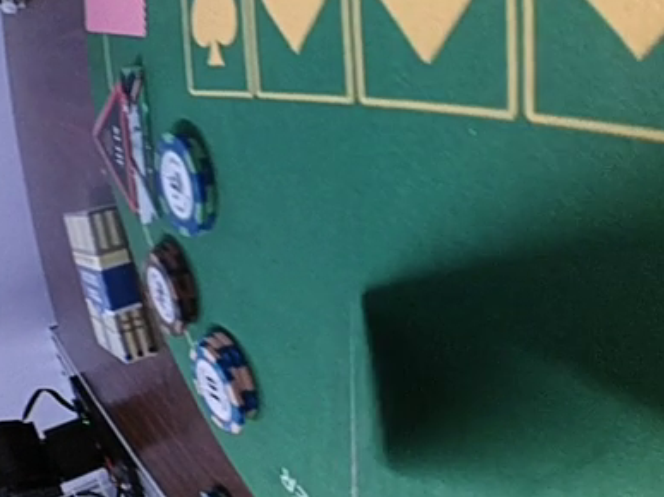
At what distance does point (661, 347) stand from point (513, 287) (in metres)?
0.033

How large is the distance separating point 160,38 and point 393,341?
0.481 feet

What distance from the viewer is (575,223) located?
0.097 m

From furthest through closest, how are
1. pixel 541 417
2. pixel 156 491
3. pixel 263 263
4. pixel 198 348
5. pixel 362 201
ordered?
pixel 156 491, pixel 198 348, pixel 263 263, pixel 362 201, pixel 541 417

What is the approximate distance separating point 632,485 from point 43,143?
499 mm

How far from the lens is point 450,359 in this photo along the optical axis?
0.429 ft

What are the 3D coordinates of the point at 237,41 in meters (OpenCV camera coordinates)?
(-0.028, -0.062, 0.166)

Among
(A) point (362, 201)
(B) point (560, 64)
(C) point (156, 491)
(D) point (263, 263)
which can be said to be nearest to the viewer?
(B) point (560, 64)

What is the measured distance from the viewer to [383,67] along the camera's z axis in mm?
123

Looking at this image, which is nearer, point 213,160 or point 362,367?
point 362,367

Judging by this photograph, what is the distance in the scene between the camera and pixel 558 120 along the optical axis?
9.4cm

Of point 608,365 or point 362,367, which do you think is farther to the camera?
point 362,367

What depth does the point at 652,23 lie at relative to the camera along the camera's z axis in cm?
7.5

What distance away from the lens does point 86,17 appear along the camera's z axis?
0.907 ft

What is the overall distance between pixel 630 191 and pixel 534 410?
2.05 inches

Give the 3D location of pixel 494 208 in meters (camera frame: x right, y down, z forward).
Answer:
(0.032, -0.008, 0.110)

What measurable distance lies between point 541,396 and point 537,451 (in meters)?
0.014

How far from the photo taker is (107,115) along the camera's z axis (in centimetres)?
25.0

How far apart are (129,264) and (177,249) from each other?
3.49 inches

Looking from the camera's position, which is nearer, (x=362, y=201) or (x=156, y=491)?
(x=362, y=201)

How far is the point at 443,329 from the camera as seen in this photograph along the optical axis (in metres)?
0.130

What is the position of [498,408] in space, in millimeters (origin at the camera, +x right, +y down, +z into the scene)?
(37, 36, 123)

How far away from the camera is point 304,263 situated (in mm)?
169
